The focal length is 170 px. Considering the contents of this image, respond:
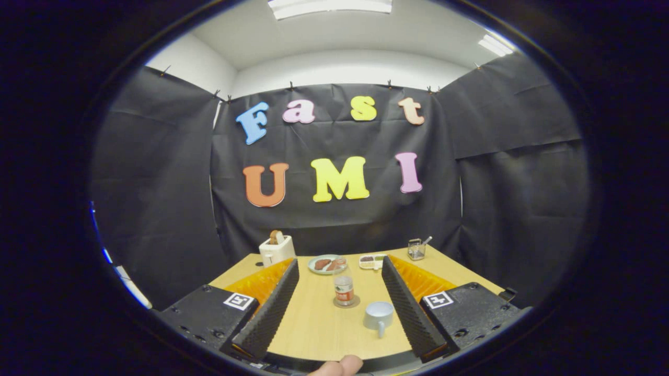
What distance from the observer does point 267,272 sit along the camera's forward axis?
110mm

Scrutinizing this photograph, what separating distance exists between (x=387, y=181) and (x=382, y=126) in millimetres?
478

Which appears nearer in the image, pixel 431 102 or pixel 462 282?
pixel 462 282

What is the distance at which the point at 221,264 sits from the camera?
0.884 meters

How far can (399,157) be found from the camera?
3.618ft

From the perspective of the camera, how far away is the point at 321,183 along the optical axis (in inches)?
41.71

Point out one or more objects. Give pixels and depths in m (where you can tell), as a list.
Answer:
- white toaster (276, 249): 0.707 m
- wire basket (416, 249)
- pale blue cup (379, 315): 0.303 m
- pale wooden bench (313, 324)
- small white tray (372, 262): 0.773 m
- round coaster (355, 302): 0.469 m

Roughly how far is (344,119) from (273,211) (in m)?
0.871

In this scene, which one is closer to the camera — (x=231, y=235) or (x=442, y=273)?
(x=442, y=273)

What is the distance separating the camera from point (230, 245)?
3.194 feet

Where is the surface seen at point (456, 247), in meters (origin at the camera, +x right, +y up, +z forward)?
(0.925, -0.480, 1.073)

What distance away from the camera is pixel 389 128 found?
44.03 inches

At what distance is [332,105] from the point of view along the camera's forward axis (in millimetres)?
1110

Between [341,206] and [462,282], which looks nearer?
[462,282]

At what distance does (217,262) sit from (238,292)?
1188mm

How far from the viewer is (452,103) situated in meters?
1.004

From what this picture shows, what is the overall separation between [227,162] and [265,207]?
47.6 cm

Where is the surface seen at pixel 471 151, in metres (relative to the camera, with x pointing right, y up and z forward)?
(0.962, 0.364, 0.936)
